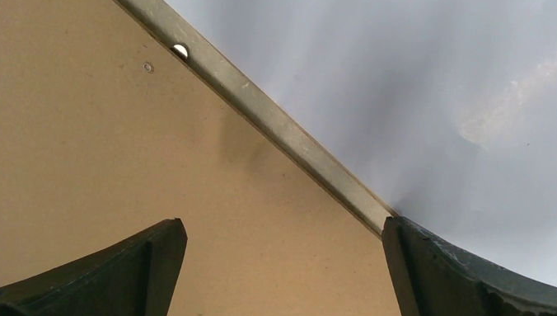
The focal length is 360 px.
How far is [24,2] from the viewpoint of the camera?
0.171 meters

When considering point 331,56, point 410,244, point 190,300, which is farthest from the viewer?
point 190,300

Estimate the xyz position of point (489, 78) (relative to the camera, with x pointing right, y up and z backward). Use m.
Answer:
(0.078, 0.029, -0.125)

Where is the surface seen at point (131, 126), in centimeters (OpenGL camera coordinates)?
(-7.5, 1.6, -18.8)

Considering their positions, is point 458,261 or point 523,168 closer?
point 458,261

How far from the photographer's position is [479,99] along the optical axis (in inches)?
5.10

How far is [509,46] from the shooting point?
118 mm

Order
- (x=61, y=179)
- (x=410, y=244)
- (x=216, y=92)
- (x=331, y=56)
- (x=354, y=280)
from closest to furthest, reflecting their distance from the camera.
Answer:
(x=410, y=244) < (x=331, y=56) < (x=216, y=92) < (x=354, y=280) < (x=61, y=179)

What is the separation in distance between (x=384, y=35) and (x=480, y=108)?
0.047m

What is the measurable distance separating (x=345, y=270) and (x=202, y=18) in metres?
0.143

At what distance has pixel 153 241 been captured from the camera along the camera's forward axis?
0.389 ft

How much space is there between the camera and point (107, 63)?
0.173 meters

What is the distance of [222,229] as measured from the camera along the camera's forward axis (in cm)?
20.5

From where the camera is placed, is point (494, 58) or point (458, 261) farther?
point (494, 58)

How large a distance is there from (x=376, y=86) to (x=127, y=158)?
139mm

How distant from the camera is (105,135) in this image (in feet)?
0.647

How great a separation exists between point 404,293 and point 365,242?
5.2 cm

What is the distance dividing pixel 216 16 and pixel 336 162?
8.0 centimetres

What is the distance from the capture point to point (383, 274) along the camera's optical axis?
0.606ft

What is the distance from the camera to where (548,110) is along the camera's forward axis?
0.124 metres

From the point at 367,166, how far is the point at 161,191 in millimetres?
117

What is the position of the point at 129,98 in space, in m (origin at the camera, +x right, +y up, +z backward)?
(-0.073, 0.029, -0.180)
